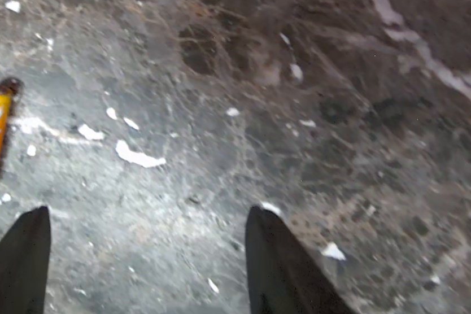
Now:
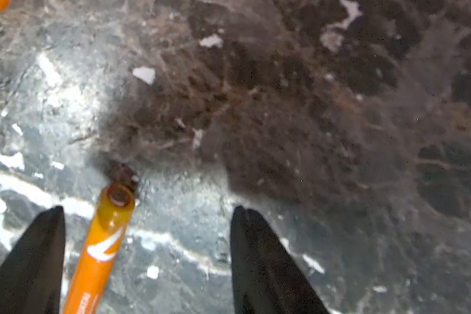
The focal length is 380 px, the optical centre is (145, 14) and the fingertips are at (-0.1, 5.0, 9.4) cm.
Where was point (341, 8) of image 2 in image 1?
out of view
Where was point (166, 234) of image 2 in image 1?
[37, 118]
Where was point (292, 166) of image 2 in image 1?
[108, 55]
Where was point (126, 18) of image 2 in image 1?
out of view
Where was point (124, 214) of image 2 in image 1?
[3, 100]
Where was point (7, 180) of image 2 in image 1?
out of view
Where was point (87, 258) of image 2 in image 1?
out of view
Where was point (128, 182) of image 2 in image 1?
[9, 84]
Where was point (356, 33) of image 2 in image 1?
out of view
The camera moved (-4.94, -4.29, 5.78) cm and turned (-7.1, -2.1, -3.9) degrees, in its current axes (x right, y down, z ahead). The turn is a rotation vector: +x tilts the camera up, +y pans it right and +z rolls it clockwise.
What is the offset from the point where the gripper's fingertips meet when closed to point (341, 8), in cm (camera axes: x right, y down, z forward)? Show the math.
In image 1: out of view, so can't triangulate
Depth ≈ 9.2 cm
Right of the camera = (x - centre x) × depth / focal length = (341 - 145) × 9.2 / 380 = 4.7 cm
Down from the camera = (y - centre y) × depth / focal length = (8 - 14) × 9.2 / 380 = -0.1 cm
Offset = (right, down, depth) - fingertips = (4.7, -0.1, 9.2) - (-0.1, 5.0, 9.4) = (4.8, -5.1, -0.2) cm
Would closing now pinch that exact spot? no
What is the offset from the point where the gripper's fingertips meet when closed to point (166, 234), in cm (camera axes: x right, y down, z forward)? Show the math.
In image 1: (37, 118)
Lens distortion: small
Corrected for the turn = (37, 118) rotated by (7.1, 2.1, 3.9) degrees = (49, 61)
Disparity in y = 61 - 234 = -173 px
Pixels from centre = 61 - 14 = 47 px
Depth = (focal length × move down - pixels from centre × move ahead) / disparity = (380 × (-4.29) - 47 × 5.78) / (-173) = (-1630.2 - 271.66) / (-173) = -1901.86 / (-173) = 11.0 cm
Right of the camera ≈ 0.6 cm
Down from the camera ≈ 5.9 cm
Offset = (right, down, depth) - fingertips = (0.6, 5.9, 11.0) - (-0.1, 5.0, 9.4) = (0.7, 0.9, 1.6) cm
Would closing now pinch that exact spot? maybe
